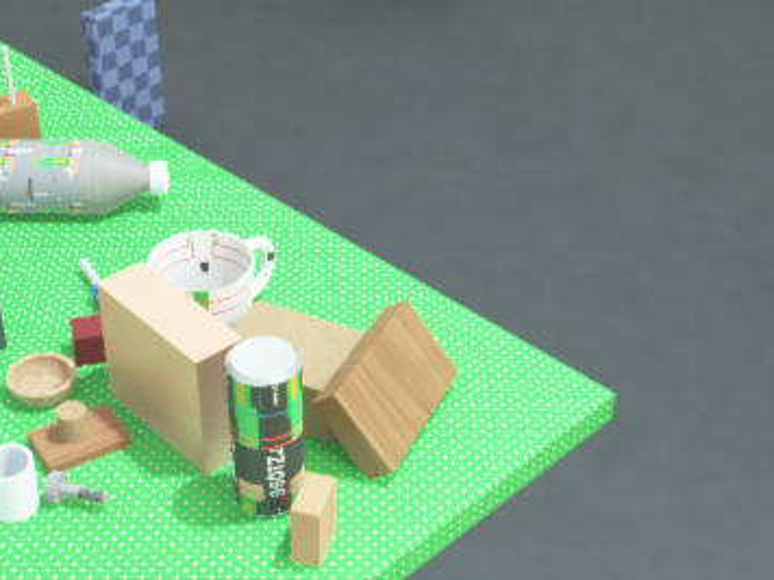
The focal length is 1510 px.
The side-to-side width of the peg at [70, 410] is 2 cm.
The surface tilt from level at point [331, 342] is 0°.
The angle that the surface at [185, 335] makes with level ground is 1°.
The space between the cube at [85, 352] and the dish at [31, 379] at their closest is 1 cm.
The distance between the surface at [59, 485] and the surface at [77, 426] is 5 cm.
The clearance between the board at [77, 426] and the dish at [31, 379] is 2 cm.
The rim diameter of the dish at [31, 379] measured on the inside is 5 cm.
